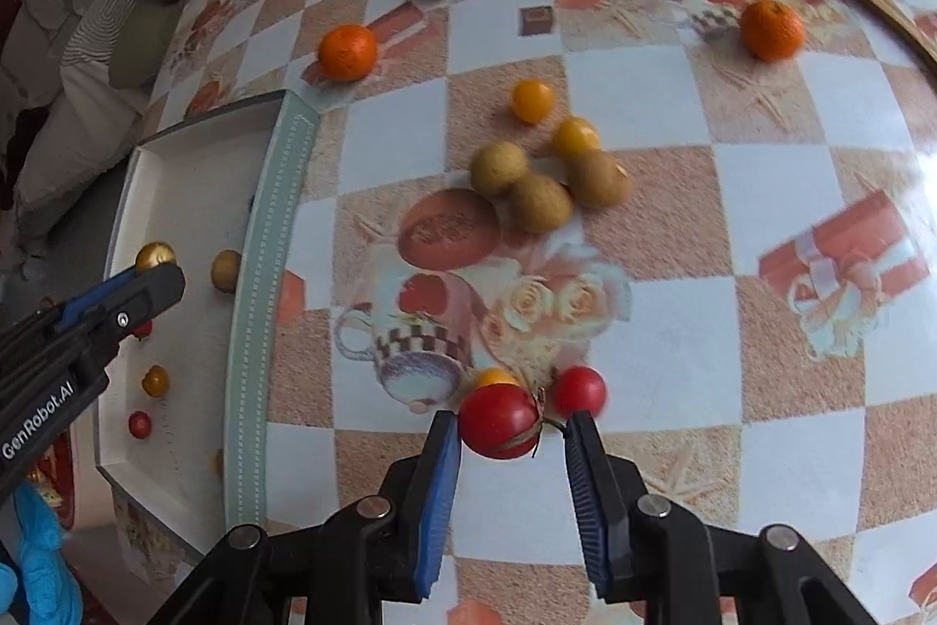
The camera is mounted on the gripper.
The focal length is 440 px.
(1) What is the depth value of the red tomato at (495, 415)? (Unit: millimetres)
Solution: ~115 mm
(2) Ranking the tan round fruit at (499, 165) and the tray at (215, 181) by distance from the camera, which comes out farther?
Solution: the tray
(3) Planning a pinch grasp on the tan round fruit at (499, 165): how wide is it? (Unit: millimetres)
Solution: ~27 mm
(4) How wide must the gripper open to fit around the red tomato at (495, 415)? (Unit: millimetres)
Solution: ~22 mm
